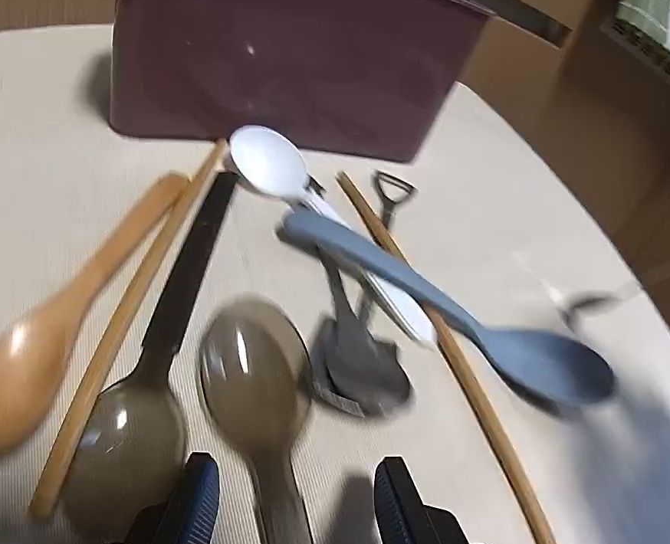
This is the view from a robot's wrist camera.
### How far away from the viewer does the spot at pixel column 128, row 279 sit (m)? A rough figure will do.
0.16 m

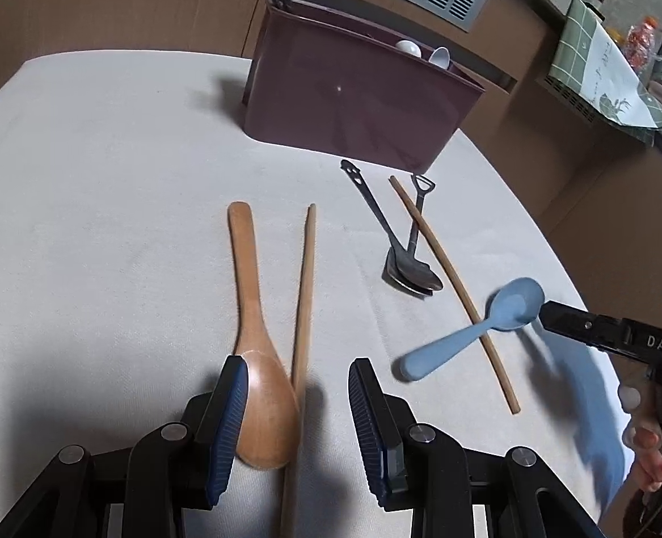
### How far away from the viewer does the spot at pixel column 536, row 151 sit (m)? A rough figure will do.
0.64 m

